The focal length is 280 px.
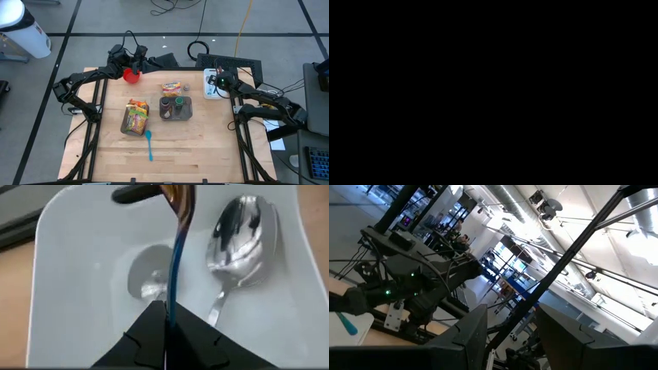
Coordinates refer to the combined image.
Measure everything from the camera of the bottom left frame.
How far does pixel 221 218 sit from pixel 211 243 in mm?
18

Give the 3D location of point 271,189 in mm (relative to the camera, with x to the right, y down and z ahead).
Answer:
(54, -45, 144)

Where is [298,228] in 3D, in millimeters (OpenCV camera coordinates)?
(60, -22, 131)

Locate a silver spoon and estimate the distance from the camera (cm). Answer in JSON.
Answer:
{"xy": [238, 249], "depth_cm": 17.0}

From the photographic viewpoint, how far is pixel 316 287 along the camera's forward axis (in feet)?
0.424

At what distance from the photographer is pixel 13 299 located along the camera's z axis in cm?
25.7

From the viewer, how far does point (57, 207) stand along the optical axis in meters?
0.153

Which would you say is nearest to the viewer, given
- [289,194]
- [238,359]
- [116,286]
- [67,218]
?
[238,359]

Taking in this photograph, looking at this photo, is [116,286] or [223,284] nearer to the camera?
[223,284]

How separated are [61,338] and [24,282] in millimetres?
139

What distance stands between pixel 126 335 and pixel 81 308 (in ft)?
0.337

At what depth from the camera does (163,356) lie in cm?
6.5

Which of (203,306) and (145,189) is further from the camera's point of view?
(203,306)

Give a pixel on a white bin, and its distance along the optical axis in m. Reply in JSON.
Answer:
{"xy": [75, 288], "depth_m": 0.167}

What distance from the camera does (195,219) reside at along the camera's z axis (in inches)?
7.30

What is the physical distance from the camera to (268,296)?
17.0cm

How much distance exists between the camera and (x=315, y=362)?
15.0 cm

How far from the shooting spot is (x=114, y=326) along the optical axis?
0.647 feet

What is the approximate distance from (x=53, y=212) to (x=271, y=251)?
4.88 inches
